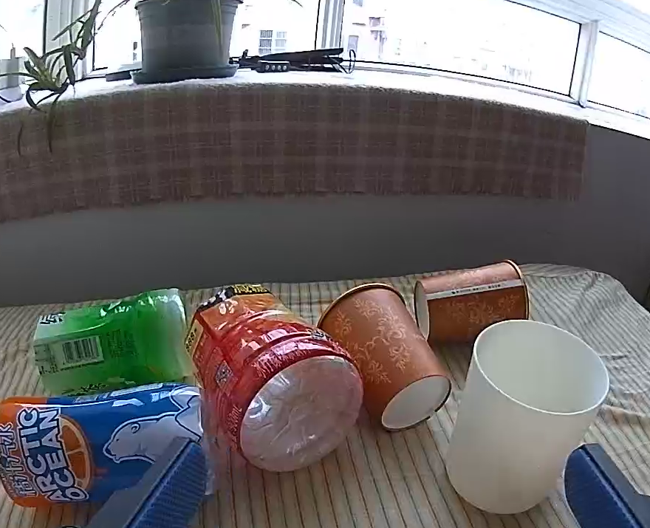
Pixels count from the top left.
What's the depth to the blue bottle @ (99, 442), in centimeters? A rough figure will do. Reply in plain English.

The blue bottle @ (99, 442) sits 19 centimeters from the camera.

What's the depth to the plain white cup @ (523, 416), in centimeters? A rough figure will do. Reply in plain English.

The plain white cup @ (523, 416) sits 18 centimeters from the camera.

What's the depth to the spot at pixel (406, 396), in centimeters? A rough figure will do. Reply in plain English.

The spot at pixel (406, 396) sits 26 centimeters from the camera.

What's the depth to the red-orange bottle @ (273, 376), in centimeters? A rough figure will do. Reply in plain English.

The red-orange bottle @ (273, 376) sits 21 centimeters from the camera.

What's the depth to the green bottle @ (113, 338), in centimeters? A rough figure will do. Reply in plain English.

The green bottle @ (113, 338) sits 28 centimeters from the camera.

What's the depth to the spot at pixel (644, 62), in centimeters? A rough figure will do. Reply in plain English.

The spot at pixel (644, 62) sits 132 centimeters from the camera.

